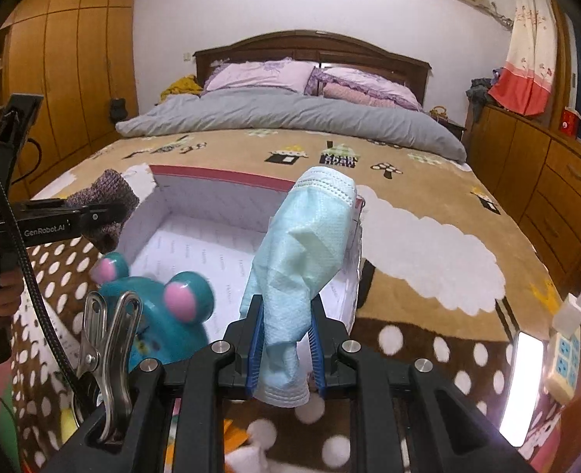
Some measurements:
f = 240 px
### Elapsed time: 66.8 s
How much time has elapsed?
The elapsed time is 66.8 seconds.

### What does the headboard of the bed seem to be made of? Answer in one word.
Wood

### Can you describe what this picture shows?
A dark gripper holds a crumpled light blue cloth over a bed with a patterned cover, where an open container and other small items are lying.

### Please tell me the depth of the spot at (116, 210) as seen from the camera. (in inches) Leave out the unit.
7.2

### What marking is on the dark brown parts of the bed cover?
The dark brown parts are covered in pale, roundish spots.

